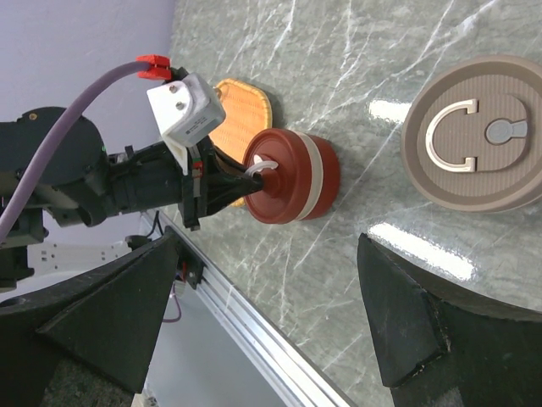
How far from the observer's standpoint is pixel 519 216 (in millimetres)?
277

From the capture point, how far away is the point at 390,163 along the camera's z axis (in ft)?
1.207

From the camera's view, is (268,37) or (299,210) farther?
(268,37)

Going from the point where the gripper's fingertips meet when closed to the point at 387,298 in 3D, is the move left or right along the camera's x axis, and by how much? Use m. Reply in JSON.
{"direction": "right", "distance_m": 0.040}

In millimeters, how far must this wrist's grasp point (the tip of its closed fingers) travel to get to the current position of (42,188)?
179

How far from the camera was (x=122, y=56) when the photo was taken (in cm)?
81.2

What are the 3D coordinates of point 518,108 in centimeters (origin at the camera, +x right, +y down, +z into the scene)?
(16.5, -6.3, 22.5)

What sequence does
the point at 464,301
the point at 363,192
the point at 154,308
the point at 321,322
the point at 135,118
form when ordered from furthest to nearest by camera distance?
the point at 135,118 → the point at 321,322 → the point at 363,192 → the point at 154,308 → the point at 464,301

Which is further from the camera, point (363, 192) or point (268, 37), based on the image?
point (268, 37)

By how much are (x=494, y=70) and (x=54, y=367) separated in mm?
296

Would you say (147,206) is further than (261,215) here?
No

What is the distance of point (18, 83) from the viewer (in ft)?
2.356

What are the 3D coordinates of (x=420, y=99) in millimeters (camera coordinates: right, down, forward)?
(120, -86, 279)

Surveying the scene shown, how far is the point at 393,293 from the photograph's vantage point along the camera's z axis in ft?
0.329

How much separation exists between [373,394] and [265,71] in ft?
1.580

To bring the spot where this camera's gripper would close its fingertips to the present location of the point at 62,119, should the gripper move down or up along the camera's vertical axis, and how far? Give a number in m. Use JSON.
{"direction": "up", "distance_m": 0.071}

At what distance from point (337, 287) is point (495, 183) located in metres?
0.239

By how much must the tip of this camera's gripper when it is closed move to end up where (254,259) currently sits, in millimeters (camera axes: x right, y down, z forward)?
(-33, 78, 413)

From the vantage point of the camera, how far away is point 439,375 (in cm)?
7.3

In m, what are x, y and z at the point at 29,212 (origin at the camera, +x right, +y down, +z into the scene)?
(-0.199, 0.009, 0.264)

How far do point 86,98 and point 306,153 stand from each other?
0.711 feet

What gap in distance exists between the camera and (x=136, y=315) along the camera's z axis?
107mm

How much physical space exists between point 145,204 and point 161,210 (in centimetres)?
60.9

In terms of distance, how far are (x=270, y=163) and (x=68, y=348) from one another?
1.077 feet

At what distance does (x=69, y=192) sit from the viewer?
0.235 metres

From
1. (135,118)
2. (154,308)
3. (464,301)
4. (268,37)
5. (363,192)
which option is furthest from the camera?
(135,118)

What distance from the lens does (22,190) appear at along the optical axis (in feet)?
0.674
